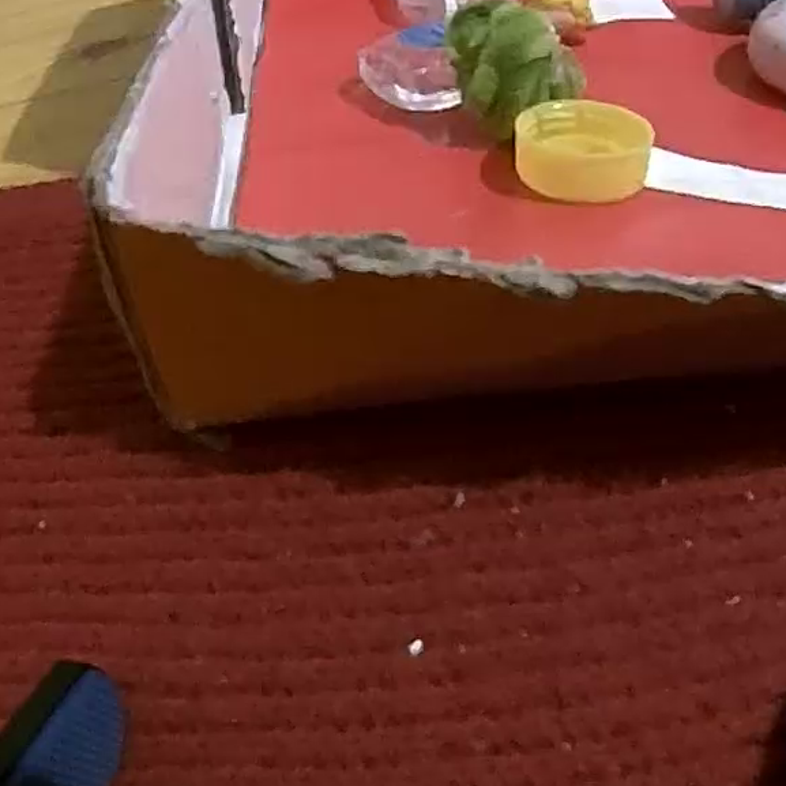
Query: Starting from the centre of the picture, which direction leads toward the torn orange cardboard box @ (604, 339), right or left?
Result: Right
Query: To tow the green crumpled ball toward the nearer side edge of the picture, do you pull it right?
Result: Yes
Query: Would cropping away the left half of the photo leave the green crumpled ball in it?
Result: Yes
